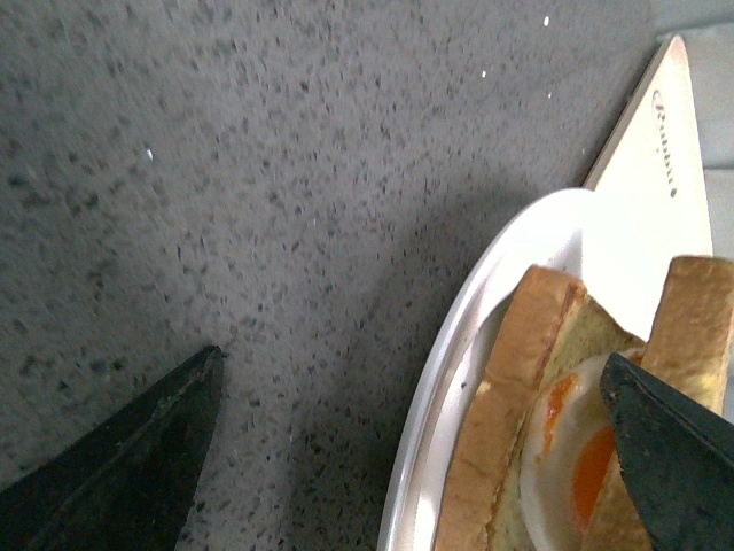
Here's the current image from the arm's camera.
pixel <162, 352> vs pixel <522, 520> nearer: Pixel <162, 352>.
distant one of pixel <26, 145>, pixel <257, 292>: Pixel <257, 292>.
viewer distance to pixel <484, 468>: 0.148 m.
